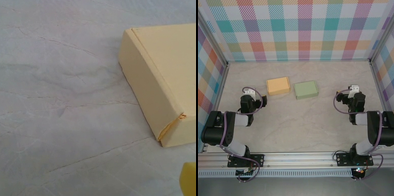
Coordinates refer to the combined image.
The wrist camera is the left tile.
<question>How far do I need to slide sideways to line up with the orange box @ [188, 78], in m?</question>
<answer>0.085 meters to the right, roughly.</answer>
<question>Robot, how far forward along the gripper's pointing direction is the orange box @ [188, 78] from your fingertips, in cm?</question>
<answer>Approximately 7.8 centimeters.</answer>
